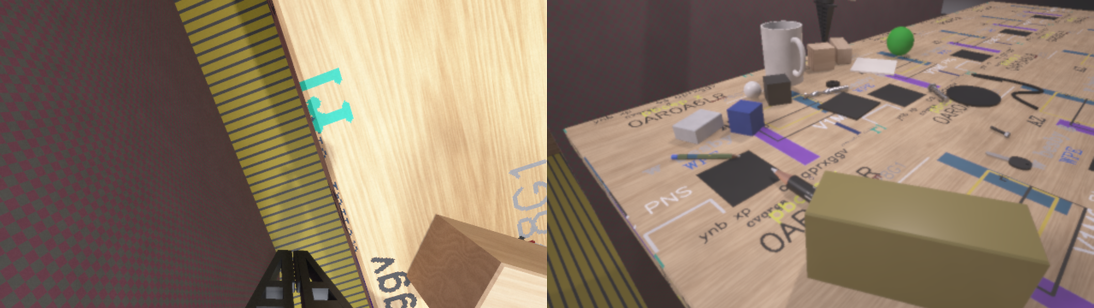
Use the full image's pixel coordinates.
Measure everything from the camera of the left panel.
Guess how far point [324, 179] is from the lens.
It's 1068 millimetres away.
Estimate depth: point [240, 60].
I'd estimate 965 millimetres.
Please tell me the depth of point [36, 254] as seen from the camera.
Maybe 215 millimetres.
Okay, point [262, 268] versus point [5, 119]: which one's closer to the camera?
Point [5, 119].
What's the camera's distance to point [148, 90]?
Estimated at 503 millimetres.
